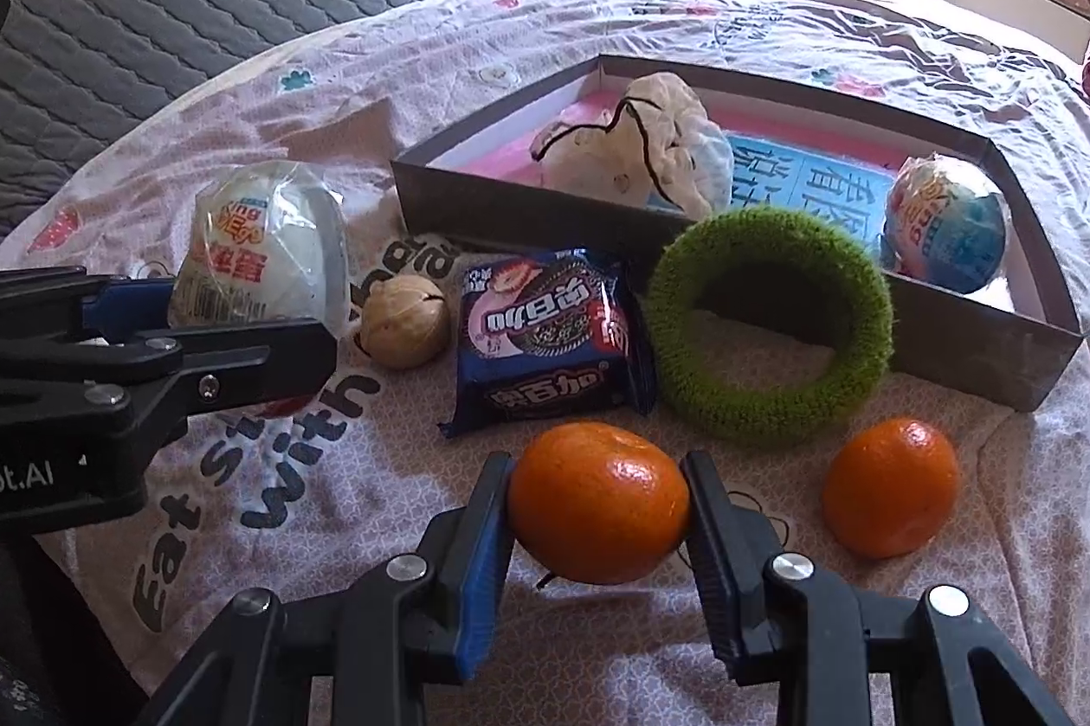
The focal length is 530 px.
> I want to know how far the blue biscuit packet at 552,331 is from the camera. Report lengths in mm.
158 mm
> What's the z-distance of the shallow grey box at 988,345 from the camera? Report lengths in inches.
5.8 in
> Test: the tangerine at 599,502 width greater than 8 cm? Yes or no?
No
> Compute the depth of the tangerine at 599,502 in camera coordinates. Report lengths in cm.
9.3 cm
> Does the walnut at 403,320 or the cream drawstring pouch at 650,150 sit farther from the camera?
The cream drawstring pouch
